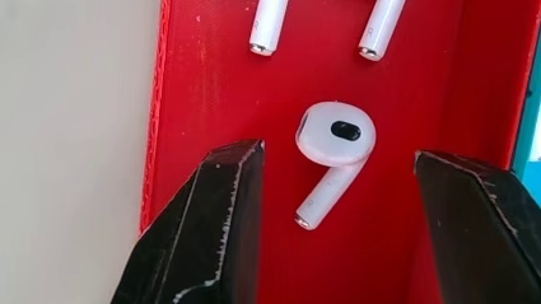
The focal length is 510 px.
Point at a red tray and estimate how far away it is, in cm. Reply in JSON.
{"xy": [346, 288], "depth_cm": 13.0}
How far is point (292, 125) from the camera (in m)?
0.121
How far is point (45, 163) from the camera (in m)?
0.116
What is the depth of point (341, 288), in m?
0.130
